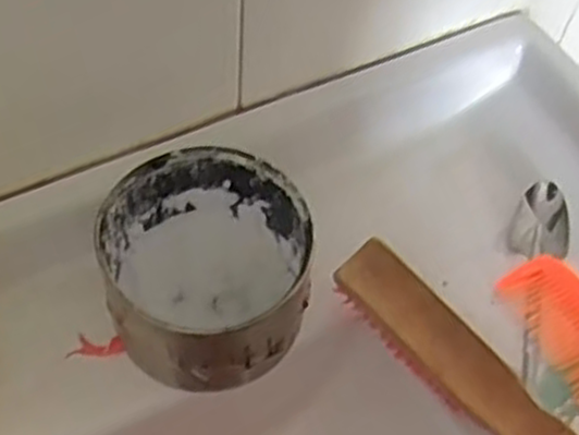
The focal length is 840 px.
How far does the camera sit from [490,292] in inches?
18.39

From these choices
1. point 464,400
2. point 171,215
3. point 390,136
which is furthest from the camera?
point 390,136

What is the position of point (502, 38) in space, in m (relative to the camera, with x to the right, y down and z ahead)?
(0.127, -0.106, 0.517)

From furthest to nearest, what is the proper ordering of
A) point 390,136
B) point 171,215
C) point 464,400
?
point 390,136 > point 171,215 > point 464,400

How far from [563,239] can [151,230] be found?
23.1cm

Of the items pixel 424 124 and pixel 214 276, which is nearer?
pixel 214 276

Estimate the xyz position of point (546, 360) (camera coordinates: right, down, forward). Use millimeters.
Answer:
(135, 75, 446)

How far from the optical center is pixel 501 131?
0.52 m

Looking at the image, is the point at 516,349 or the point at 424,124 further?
the point at 424,124

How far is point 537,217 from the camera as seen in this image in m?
0.48

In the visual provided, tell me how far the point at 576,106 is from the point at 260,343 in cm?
24.2

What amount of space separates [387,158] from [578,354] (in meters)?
0.15

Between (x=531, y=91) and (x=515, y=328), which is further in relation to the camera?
(x=531, y=91)

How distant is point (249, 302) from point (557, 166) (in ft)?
0.66

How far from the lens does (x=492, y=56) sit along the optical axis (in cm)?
51.6

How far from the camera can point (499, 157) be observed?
1.686ft

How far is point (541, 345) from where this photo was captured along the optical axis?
1.489 ft

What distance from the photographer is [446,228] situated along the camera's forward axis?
1.618ft

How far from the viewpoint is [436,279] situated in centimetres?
47.6

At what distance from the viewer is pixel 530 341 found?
457mm

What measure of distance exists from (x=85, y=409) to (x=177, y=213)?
0.374 feet

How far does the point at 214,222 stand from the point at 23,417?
142 mm

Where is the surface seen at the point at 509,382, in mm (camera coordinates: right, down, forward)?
(108, 81, 415)
